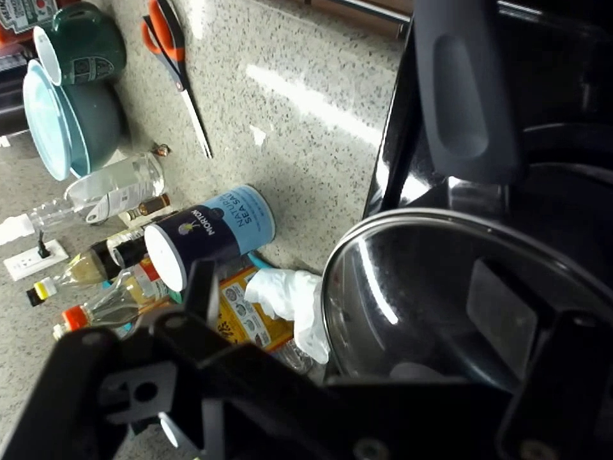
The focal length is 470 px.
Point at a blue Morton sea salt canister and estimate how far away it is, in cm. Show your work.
Location: (223, 227)
Edge pixels: (153, 263), (267, 206)
Span in pixels = √((267 − 153)² + (263 − 206)²) = 127 px
Physical span ≈ 15.3 cm
Distance from the camera = focal length × physical span ÷ span in pixels = 470 × 15.3 ÷ 127 = 56.6 cm
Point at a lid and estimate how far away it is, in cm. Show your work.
Location: (41, 93)
Edge pixels: (32, 60), (61, 180)
Span in pixels = √((61 − 32)² + (180 − 60)²) = 123 px
Physical span ≈ 20.0 cm
Distance from the camera = focal length × physical span ÷ span in pixels = 470 × 20.0 ÷ 123 = 76.4 cm
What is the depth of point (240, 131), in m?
0.553
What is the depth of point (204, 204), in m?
0.563
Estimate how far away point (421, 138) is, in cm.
30.3
